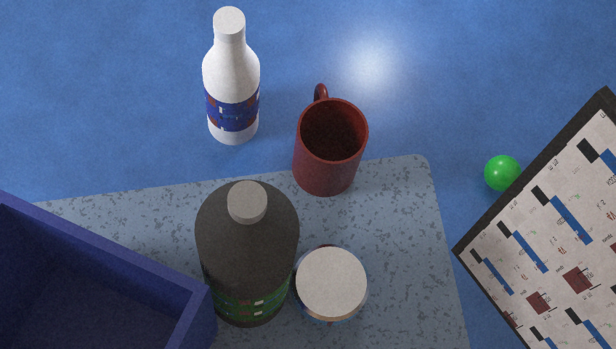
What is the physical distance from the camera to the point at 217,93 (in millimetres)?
823

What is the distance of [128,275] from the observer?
73.6cm

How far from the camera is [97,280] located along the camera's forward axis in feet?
2.801

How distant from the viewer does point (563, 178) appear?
0.560 m

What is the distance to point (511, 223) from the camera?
2.191 ft

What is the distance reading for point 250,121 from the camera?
0.902m

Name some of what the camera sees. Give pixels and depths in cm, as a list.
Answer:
- ball (501, 172): 91.4 cm

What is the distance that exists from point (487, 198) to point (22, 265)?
1.706 ft

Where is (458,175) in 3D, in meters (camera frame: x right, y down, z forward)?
(0.179, 0.001, 0.953)

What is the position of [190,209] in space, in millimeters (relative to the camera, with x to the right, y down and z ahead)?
(-134, 39, 915)

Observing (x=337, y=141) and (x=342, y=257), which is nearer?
(x=342, y=257)

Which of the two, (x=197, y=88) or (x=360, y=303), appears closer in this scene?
(x=360, y=303)

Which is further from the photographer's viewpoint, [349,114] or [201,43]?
[201,43]

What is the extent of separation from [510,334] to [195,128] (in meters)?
0.430

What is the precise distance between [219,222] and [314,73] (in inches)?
15.74

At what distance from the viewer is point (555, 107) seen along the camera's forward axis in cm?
99.4

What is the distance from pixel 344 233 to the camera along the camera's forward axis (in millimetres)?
918

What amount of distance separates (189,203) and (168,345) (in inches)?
11.50
